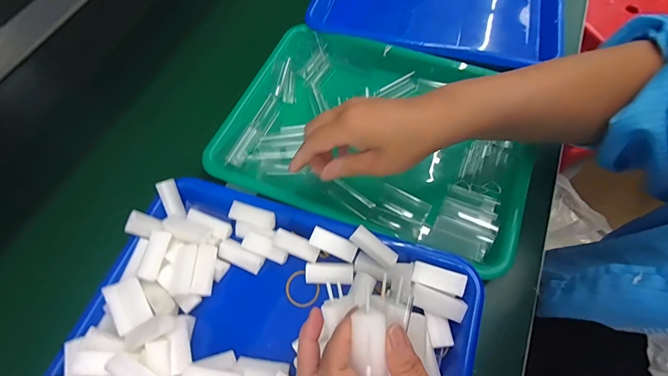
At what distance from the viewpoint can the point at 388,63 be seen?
1.498 feet

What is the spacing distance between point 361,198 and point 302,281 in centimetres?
10.7

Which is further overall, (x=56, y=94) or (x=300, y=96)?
(x=56, y=94)

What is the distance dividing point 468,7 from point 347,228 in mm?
487

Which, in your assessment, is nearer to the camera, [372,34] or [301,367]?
[301,367]

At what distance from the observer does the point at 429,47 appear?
449 millimetres

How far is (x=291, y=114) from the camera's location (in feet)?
1.43

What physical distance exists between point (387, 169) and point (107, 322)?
27.7cm

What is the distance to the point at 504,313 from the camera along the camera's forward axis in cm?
34.5

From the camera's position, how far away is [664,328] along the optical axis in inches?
7.23

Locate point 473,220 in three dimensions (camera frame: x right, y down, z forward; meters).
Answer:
(0.142, 0.033, 0.358)

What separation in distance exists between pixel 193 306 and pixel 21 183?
2.462 ft

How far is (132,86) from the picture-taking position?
0.97m

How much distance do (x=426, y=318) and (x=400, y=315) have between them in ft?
0.29

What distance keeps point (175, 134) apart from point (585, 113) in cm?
101.0

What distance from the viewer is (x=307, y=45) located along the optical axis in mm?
469

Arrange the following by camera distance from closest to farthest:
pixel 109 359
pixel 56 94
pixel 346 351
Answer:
pixel 346 351
pixel 109 359
pixel 56 94

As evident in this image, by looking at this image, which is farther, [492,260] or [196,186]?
[196,186]

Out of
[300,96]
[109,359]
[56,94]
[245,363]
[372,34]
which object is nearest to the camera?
[109,359]

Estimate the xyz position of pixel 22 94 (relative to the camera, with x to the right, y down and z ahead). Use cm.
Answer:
(-72.7, -21.8, 82.0)

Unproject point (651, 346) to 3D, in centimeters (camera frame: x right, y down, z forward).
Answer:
(17.5, 8.7, 19.4)

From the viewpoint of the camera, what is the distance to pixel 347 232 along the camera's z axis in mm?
338

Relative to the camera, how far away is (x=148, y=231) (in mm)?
343
